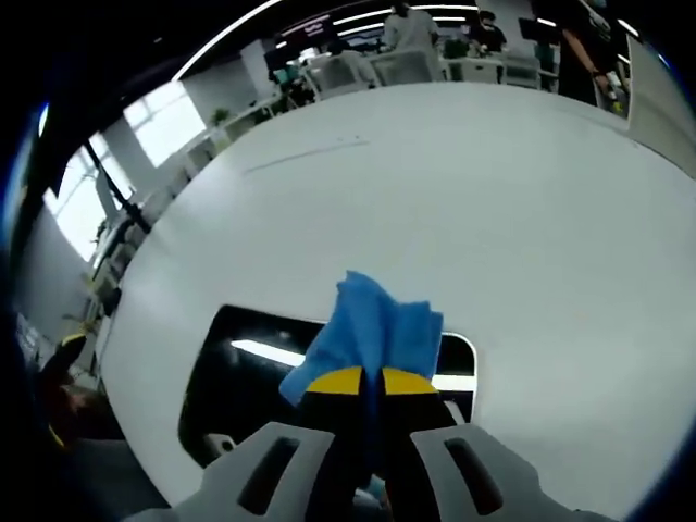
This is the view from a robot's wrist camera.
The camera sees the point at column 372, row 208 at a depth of 9.0 inches.
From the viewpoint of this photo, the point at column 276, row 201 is 11.8 inches away.
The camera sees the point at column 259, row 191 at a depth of 13.5 inches.
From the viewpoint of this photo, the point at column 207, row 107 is 133.3 inches away.
